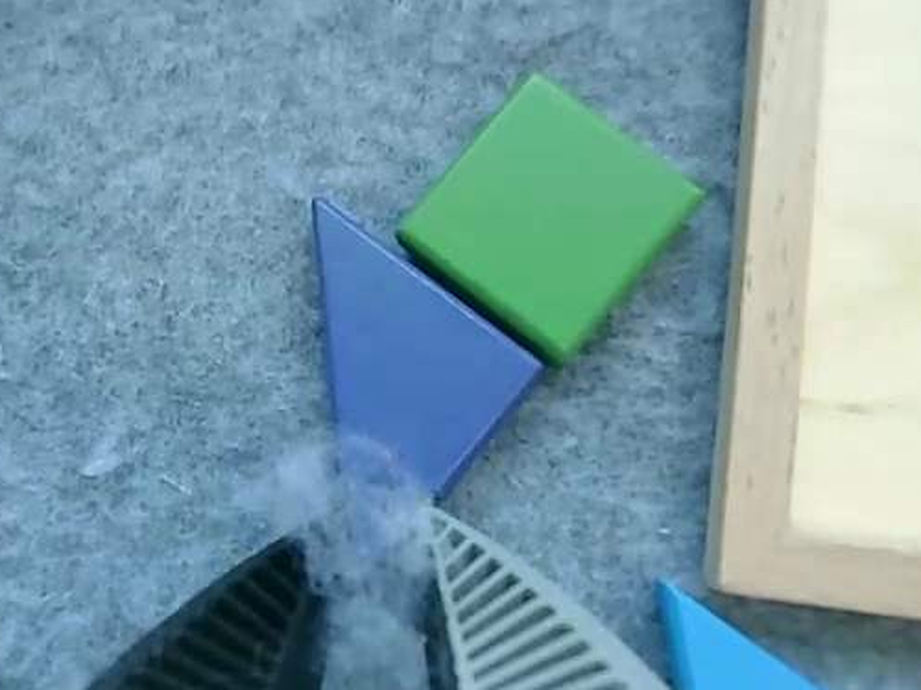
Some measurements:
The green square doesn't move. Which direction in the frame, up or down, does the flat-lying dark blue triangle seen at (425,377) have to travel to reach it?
up
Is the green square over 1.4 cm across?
Yes
